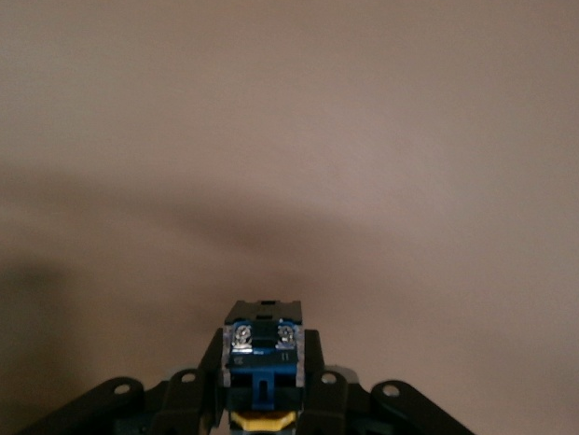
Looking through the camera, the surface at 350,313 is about 34 cm away.
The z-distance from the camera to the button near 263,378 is 12 cm.
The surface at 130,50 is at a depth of 33 cm.
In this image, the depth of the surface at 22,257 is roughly 36 cm.
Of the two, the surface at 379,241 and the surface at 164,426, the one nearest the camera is the surface at 164,426.
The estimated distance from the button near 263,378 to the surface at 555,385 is 35 cm.
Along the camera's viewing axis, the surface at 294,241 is 34 cm out.
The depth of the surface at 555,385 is 33 cm.
